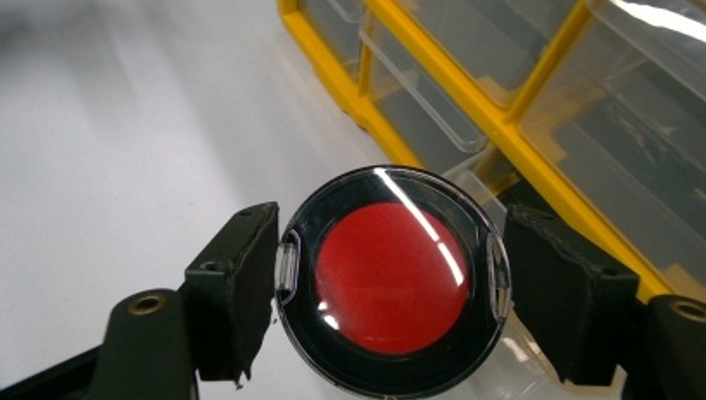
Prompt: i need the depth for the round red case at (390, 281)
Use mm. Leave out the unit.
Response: 83

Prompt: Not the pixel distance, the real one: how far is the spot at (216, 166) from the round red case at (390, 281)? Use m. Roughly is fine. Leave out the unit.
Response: 0.25

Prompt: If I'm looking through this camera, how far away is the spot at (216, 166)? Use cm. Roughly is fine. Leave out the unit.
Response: 30

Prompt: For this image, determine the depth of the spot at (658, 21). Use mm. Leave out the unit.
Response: 114

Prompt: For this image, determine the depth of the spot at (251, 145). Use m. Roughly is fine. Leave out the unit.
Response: 0.31

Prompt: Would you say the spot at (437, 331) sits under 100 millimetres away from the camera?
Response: Yes

